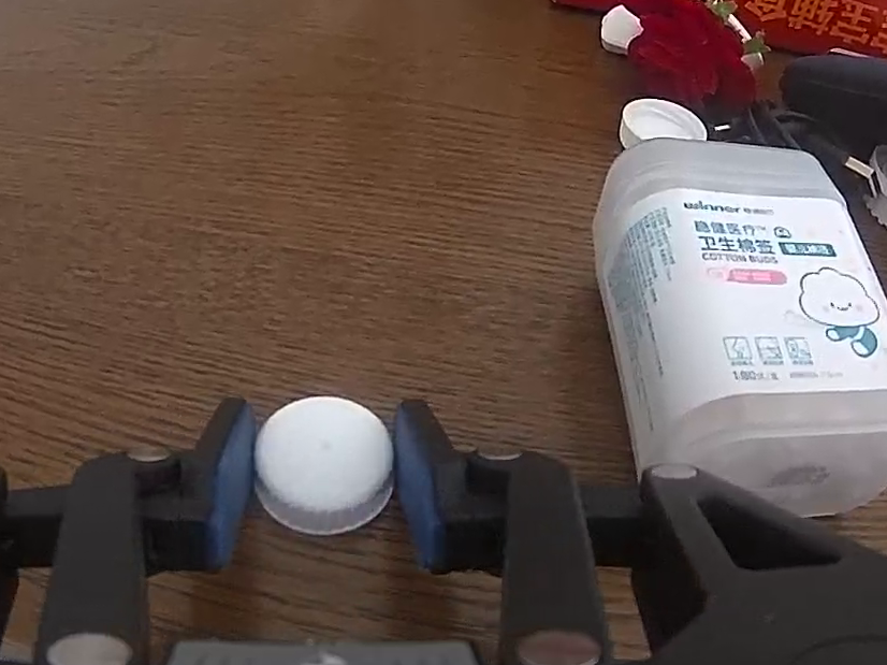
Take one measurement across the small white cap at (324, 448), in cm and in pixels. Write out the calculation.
Physical size ≈ 2.9 cm
Edge pixels: (324, 396), (324, 535)
Size in the image = 535 - 396 = 139 px
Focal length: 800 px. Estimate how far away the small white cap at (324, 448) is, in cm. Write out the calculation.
Depth = focal length · physical size / size in the image = 800 · 2.9 / 139 = 16.7 cm
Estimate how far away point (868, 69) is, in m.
0.229
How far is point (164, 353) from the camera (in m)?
0.191
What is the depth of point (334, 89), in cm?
28.1
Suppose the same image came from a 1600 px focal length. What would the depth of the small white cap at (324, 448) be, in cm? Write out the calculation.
Depth = focal length · physical size / size in the image = 1600 · 2.9 / 139 = 33.4 cm
